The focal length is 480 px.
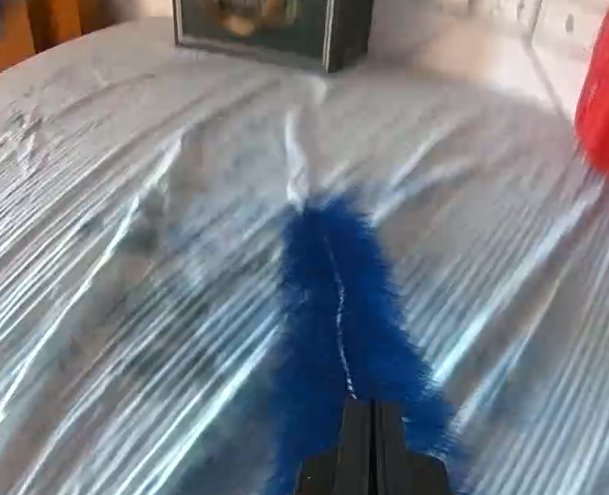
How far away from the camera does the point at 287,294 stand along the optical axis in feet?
1.15

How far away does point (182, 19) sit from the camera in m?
0.63

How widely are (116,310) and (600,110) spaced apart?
0.49 meters

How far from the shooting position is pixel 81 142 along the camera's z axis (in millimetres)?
493

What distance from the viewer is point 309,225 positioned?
1.312 feet

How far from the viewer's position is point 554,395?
287 mm

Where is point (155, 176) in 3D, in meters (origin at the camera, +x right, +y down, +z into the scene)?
(-0.144, -0.069, 0.447)

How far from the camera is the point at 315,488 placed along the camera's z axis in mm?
85

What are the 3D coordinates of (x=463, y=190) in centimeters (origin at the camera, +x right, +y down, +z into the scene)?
(14.9, -5.5, 43.9)

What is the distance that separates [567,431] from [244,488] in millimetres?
210

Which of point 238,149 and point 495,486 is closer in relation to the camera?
point 495,486

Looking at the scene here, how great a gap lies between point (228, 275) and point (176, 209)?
0.09m

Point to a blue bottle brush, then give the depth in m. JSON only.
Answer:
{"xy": [338, 302], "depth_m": 0.344}

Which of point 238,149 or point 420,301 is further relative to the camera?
point 238,149

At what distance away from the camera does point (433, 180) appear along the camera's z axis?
44.8 cm

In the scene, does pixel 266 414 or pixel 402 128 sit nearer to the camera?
pixel 266 414

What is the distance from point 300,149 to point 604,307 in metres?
0.32

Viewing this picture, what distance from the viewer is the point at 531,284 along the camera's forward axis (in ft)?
1.18
